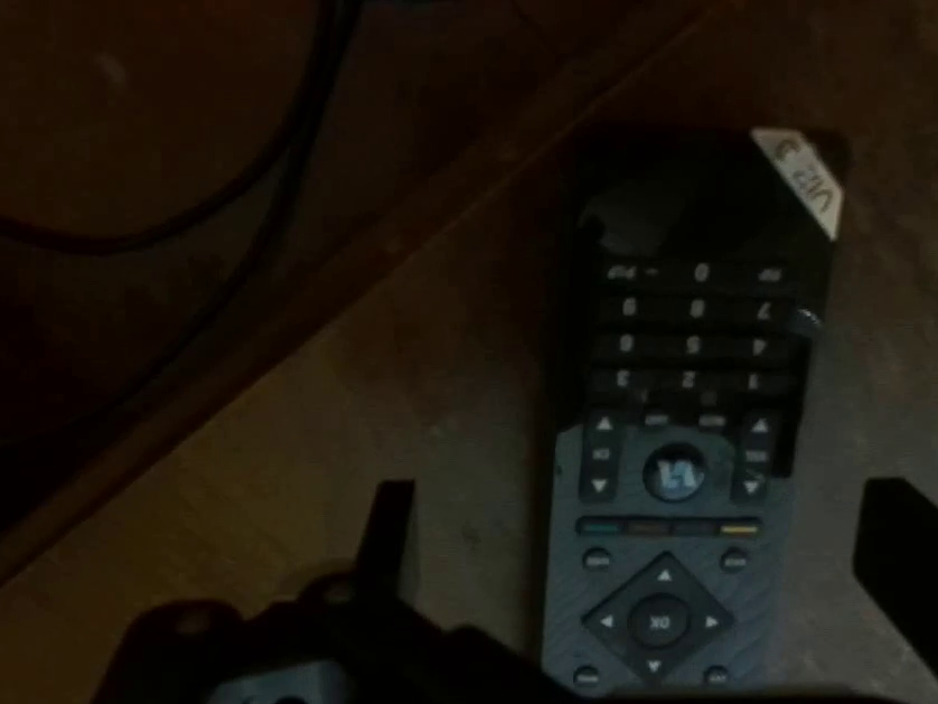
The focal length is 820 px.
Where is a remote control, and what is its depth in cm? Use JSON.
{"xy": [710, 205], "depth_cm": 15.6}
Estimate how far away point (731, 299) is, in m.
0.16
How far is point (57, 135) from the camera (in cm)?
29.6
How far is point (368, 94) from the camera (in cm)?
29.3
